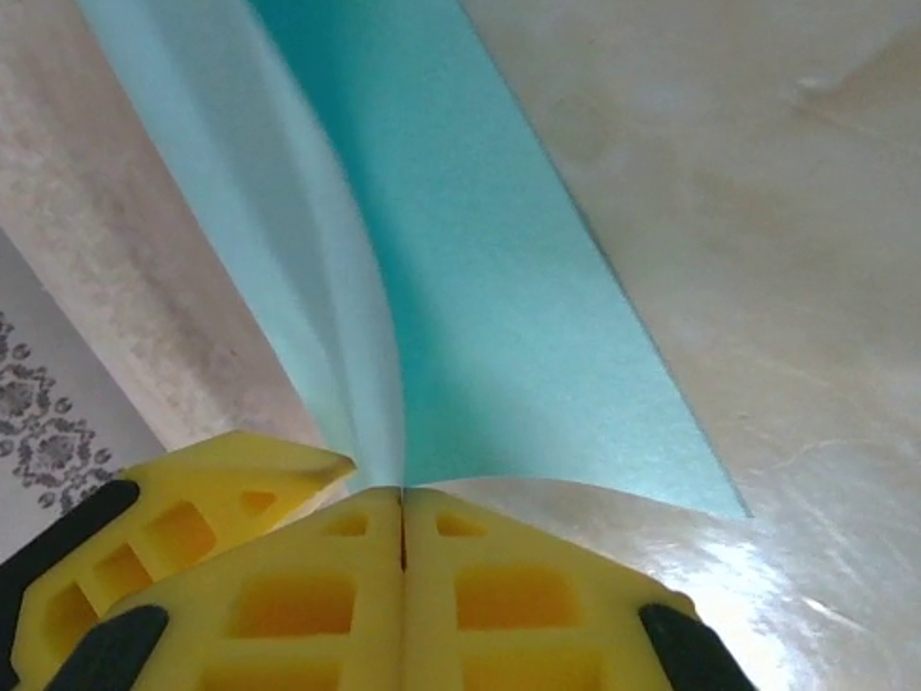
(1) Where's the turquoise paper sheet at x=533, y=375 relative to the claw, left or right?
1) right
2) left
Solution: 1)
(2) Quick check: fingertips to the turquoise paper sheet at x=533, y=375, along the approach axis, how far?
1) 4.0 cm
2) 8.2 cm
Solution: 1)
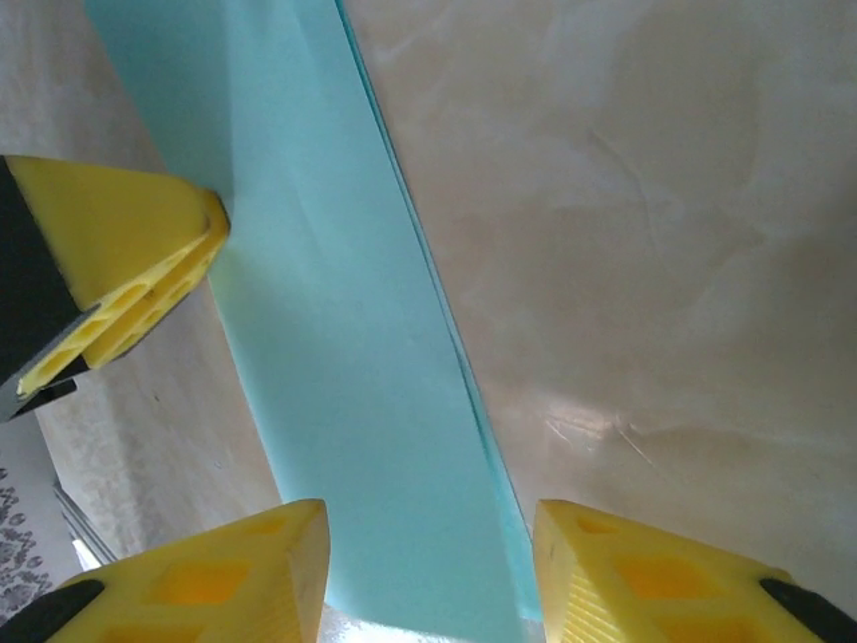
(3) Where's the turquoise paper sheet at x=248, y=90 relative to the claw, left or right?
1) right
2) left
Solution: 2)
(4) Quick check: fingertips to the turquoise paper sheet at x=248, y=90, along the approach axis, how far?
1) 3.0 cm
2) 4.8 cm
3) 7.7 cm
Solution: 3)
